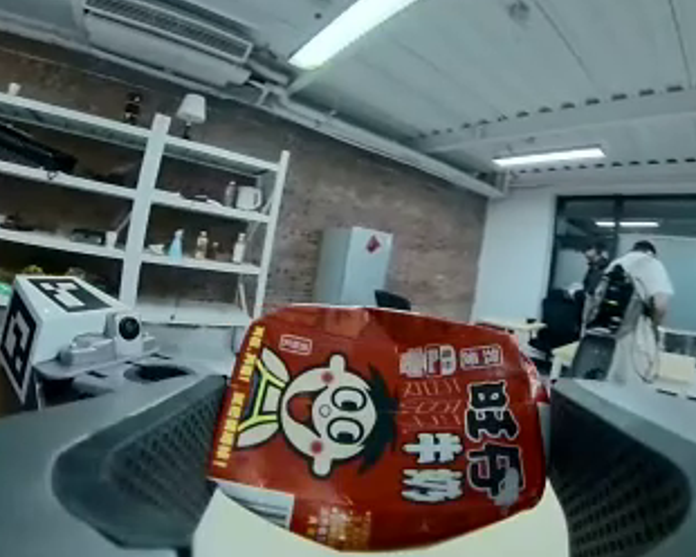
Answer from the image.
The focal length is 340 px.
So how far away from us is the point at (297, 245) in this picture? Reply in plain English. The point at (297, 245) appears at a camera distance of 3.7 m.
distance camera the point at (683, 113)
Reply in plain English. The point at (683, 113) appears at a camera distance of 1.7 m.
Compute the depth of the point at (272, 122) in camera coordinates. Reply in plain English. Seen from the camera, the point at (272, 122) lies at a depth of 3.3 m.
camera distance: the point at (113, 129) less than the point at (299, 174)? Yes.
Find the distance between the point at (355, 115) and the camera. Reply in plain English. The estimated depth of the point at (355, 115) from the camera is 3.8 m.
